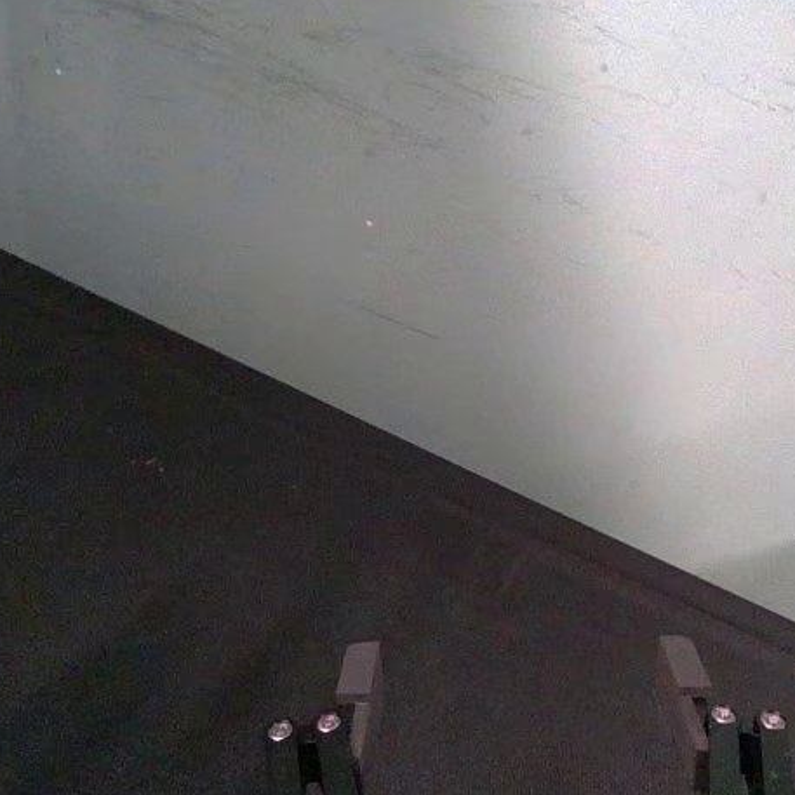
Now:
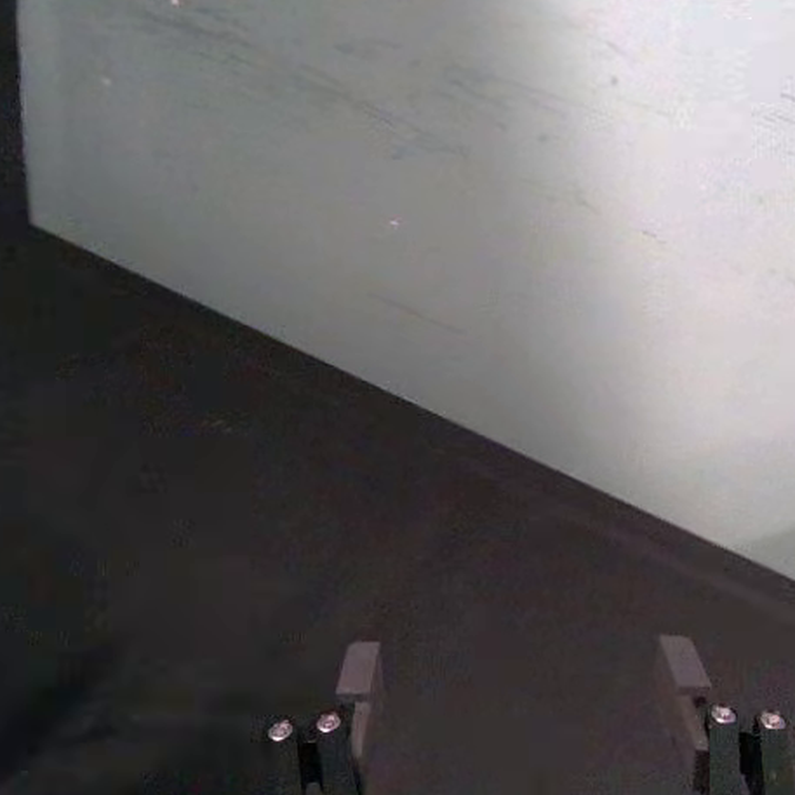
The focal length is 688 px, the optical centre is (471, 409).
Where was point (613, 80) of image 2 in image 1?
[602, 68]
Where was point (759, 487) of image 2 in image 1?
[761, 506]
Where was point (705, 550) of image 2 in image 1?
[709, 594]
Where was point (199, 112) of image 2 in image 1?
[159, 104]
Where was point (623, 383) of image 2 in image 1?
[615, 395]
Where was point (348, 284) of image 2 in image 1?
[321, 289]
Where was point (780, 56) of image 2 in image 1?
[784, 41]
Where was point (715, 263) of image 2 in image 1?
[714, 266]
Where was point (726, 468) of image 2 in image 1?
[725, 485]
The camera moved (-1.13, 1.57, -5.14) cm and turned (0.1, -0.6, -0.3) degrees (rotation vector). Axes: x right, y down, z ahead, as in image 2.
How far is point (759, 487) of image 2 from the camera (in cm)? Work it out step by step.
In image 1: (761, 506)
Lens distortion: small
Without the rotation = (761, 506) rotated by (-0.1, 0.6, 0.3) degrees = (769, 509)
Shift in y = 509 - 487 = 22 px
Pixels from centre = 509 - 409 = 100 px
Depth = (focal length * move down - pixels from centre * move ahead) / shift = (688 * 1.57 - 100 * (-5.14)) / 22 = (1080.16 - (-514)) / 22 = 1594.16 / 22 = 72.5 cm
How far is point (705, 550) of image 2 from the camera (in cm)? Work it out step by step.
In image 1: (709, 594)
Lens distortion: small
Without the rotation = (709, 594) rotated by (-0.1, 0.6, 0.3) degrees = (716, 597)
Shift in y = 597 - 550 = 47 px
Pixels from centre = 597 - 409 = 188 px
Depth = (focal length * move down - pixels from centre * move ahead) / shift = (688 * 1.57 - 188 * (-5.14)) / 47 = (1080.16 - (-966.32)) / 47 = 2046.48 / 47 = 43.5 cm
